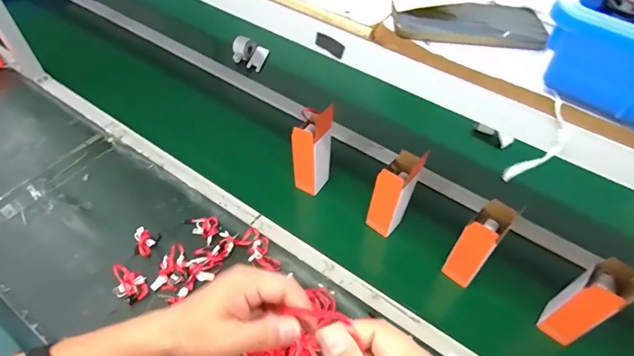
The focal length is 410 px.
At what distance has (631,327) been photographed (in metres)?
0.77

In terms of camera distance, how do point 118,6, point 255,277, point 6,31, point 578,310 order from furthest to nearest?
point 118,6 → point 6,31 → point 578,310 → point 255,277

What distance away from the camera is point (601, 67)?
0.32 meters

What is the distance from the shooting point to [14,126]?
3.947 feet

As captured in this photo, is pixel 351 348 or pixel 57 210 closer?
pixel 351 348

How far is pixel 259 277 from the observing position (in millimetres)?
359

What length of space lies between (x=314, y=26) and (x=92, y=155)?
81.7 centimetres

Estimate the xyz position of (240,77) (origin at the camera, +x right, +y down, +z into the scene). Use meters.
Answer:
(-0.247, -0.324, 1.334)

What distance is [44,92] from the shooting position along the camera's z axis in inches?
45.66

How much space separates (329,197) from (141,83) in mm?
797

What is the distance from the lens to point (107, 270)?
86.8cm

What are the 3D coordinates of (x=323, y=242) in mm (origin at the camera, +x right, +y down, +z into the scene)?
(17, 180, 1155)

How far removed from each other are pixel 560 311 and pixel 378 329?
0.59 meters

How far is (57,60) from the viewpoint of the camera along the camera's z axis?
136.9 centimetres

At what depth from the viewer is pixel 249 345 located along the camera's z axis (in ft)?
1.09

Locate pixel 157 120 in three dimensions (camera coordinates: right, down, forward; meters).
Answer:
(-0.553, -0.200, 1.435)

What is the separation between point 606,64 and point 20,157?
134.3cm

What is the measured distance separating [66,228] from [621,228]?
1.29 m

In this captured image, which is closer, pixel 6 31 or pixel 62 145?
pixel 62 145

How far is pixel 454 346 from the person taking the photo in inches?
29.31

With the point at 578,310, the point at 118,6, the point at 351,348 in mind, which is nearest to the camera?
the point at 351,348

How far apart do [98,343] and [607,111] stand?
466mm

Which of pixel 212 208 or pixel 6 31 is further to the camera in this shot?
pixel 6 31
